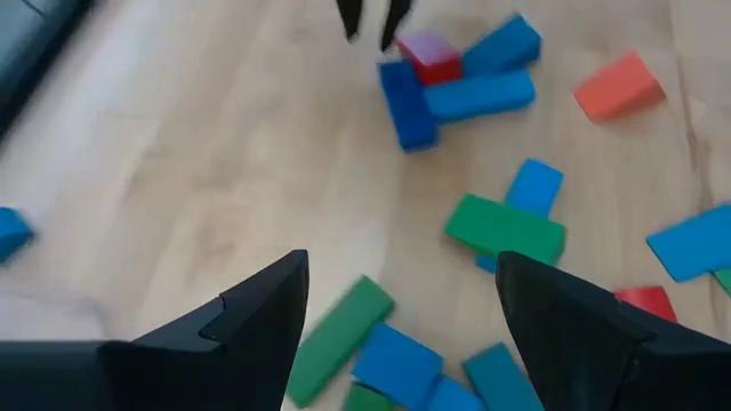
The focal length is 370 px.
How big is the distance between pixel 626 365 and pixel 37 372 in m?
0.079

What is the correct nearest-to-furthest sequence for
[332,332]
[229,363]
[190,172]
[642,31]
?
[229,363] → [332,332] → [190,172] → [642,31]

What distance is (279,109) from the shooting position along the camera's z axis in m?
0.279

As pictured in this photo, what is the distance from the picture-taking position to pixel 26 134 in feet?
0.932

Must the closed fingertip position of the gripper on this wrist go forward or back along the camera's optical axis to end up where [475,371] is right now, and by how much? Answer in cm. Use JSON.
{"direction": "forward", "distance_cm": 8.0}

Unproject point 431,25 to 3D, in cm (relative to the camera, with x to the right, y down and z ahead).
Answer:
(5.2, -15.2, 30.3)

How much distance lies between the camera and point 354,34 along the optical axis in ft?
0.843

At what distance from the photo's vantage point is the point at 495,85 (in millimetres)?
259

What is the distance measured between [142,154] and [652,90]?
14.10 inches

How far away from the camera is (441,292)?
21.9cm

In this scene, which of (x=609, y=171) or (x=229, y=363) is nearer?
(x=229, y=363)

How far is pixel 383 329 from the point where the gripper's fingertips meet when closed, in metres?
0.095

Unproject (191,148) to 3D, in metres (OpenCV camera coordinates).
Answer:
(-0.130, -0.044, 0.270)

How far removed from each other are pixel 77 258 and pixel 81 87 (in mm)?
151

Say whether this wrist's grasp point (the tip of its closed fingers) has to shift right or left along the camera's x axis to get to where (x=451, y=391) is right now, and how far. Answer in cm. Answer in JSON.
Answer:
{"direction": "right", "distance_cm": 3.2}

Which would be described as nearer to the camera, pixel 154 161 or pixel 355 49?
pixel 154 161

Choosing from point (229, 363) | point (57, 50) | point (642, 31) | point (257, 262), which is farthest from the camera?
point (57, 50)

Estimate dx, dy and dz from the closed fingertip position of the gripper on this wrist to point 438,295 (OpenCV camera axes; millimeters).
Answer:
(31, 31, 109)

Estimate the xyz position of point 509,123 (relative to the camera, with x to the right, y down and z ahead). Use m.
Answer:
(0.100, -0.061, 0.262)

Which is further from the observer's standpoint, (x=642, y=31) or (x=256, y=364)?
(x=642, y=31)

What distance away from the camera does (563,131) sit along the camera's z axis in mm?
257

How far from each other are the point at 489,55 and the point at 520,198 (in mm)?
117

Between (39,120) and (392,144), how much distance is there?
0.914 ft

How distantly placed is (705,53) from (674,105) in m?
0.059

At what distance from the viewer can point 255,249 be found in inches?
9.32

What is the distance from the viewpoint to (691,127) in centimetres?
25.2

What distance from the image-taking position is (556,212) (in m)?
0.234
